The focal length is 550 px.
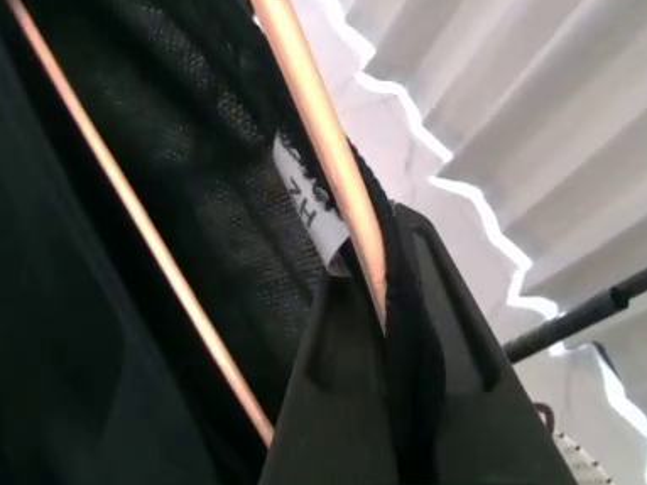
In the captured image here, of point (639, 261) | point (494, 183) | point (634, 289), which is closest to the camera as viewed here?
point (634, 289)

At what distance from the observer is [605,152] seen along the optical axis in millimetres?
1262

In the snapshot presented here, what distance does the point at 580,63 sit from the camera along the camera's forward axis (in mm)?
1235

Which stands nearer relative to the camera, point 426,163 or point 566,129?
point 566,129

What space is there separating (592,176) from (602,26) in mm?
348

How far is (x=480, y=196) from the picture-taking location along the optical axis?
5.264 feet

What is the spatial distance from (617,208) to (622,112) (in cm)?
23.0

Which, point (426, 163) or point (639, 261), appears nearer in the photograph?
point (639, 261)

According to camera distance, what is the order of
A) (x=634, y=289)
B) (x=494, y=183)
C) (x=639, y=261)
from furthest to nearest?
(x=494, y=183) > (x=639, y=261) > (x=634, y=289)

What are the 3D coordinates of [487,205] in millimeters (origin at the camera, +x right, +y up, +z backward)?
(483, 111, -1599)

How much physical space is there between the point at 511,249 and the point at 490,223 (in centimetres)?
9.4

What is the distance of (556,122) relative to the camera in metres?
1.336

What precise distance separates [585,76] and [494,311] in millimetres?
633

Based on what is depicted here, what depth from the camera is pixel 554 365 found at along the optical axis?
4.761 ft

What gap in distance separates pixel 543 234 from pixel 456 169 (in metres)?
0.308

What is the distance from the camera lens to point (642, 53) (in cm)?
112.3

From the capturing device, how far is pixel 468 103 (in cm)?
152.3

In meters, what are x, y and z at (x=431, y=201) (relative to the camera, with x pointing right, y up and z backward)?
(0.312, 0.119, -1.574)

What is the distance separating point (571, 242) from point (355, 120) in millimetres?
692

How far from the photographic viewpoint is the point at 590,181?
1.321 m

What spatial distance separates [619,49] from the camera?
115.9cm

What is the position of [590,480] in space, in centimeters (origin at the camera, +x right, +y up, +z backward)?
(41.4, -37.0, -83.3)
